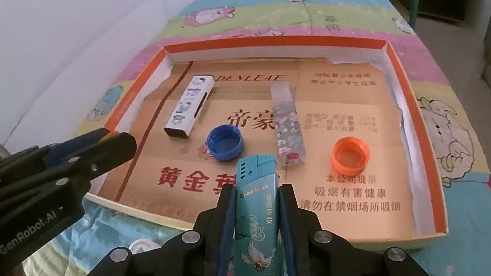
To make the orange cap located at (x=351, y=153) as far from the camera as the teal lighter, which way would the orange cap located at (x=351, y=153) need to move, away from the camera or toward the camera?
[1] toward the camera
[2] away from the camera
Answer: 1
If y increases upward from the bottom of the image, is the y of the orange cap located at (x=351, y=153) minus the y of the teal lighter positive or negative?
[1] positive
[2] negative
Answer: 1
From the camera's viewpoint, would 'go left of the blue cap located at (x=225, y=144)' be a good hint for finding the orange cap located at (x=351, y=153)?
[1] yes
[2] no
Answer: 2
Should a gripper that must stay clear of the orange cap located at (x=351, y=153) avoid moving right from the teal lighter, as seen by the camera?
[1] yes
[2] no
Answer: 1
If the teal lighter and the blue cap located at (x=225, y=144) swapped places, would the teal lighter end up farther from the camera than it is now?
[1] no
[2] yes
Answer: 2
